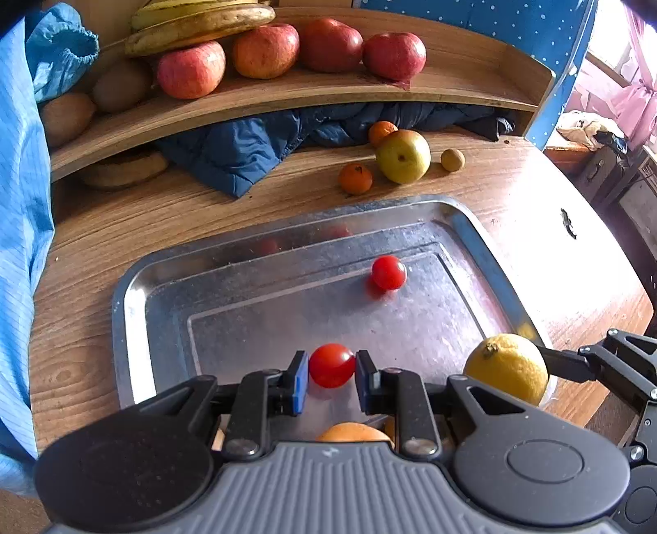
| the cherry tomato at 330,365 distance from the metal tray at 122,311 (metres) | 0.143 |
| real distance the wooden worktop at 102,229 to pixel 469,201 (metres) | 0.360 |
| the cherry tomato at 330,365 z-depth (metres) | 0.149 |
